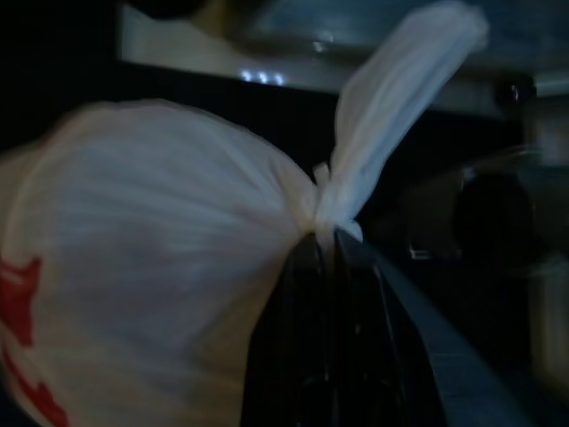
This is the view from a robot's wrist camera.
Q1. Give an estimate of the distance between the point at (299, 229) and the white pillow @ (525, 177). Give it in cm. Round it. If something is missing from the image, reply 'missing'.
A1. missing

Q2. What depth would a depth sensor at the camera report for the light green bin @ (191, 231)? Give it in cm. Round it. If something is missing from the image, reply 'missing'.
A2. missing

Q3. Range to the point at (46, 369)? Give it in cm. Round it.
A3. 11

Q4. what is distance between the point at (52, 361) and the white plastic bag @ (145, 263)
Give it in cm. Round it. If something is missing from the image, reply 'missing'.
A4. 3

